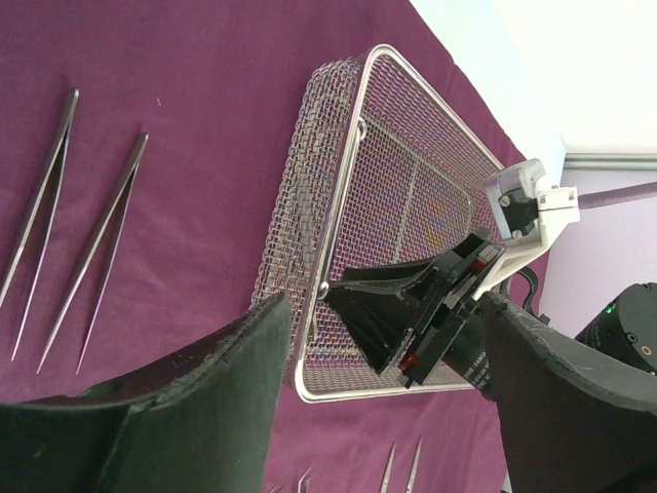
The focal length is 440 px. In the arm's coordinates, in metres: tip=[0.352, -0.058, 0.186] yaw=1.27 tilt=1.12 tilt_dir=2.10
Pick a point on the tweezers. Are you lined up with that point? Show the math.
Tweezers: at (56, 156)
Going straight down, the gripper lands at: (139, 252)
Offset right in the picture ≈ -0.035 m
Offset up in the picture ≈ 0.053 m
Picture right, in the arm's axes = (cos(yaw), sin(yaw)) = (cos(1.27), sin(1.27)) = (0.296, 0.955)
Picture up, in the arm's axes = (-sin(yaw), cos(yaw)) = (-0.955, 0.296)
Move = offset right × picture right + offset up × picture up = -0.035 × (0.296, 0.955) + 0.053 × (-0.955, 0.296) = (-0.061, -0.018) m
Goal = tip + move = (0.352, -0.058) + (-0.061, -0.018) = (0.291, -0.076) m
Distance to move = √((-0.061)² + (-0.018)²) = 0.064 m
Lined up (within 0.02 m)? 0.064 ≥ 0.02, so no
